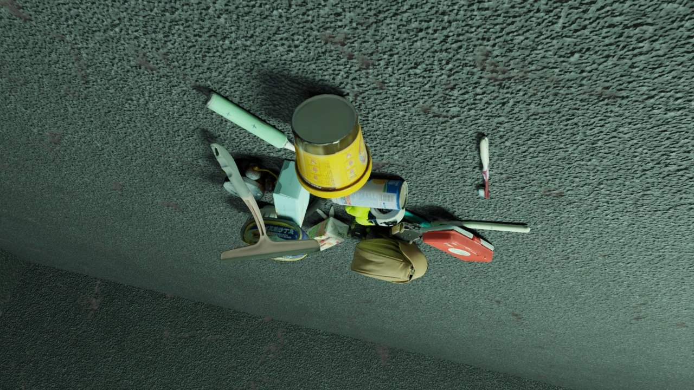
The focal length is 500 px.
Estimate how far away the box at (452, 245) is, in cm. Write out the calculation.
Edge pixels: (423, 227), (492, 259)
Physical span ≈ 15.6 cm
Apparent span = √((492 − 423)² + (259 − 227)²) = 76 px
Distance = focal length × physical span ÷ apparent span = 500 × 15.6 ÷ 76 = 102.6 cm
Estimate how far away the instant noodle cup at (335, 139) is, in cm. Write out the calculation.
Edge pixels: (331, 94), (331, 198)
Physical span ≈ 15.2 cm
Apparent span = 198 − 94 = 104 px
Distance = focal length × physical span ÷ apparent span = 500 × 15.2 ÷ 104 = 73.1 cm
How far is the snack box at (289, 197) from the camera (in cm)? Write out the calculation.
Edge pixels: (294, 162), (277, 215)
Physical span ≈ 11.1 cm
Apparent span = √((294 − 277)² + (215 − 162)²) = 56 px
Distance = focal length × physical span ÷ apparent span = 500 × 11.1 ÷ 56 = 99.1 cm
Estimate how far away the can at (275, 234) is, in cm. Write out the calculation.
Edge pixels: (242, 227), (309, 238)
Physical span ≈ 13.9 cm
Apparent span = √((309 − 242)² + (238 − 227)²) = 68 px
Distance = focal length × physical span ÷ apparent span = 500 × 13.9 ÷ 68 = 102.2 cm
